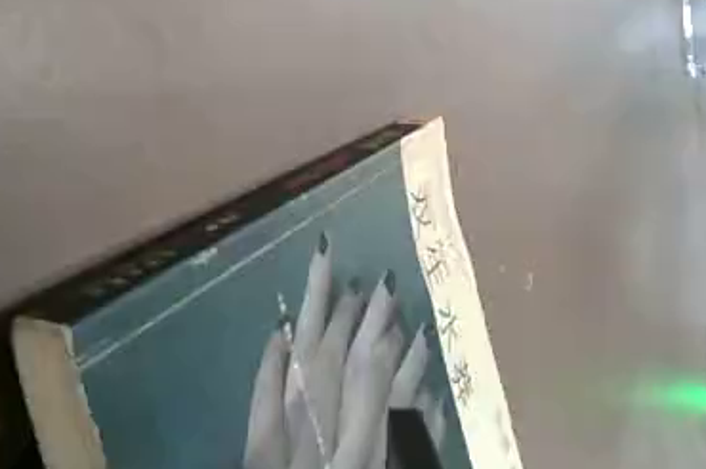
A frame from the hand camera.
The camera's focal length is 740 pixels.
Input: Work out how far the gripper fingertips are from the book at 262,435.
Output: 0.6 centimetres.
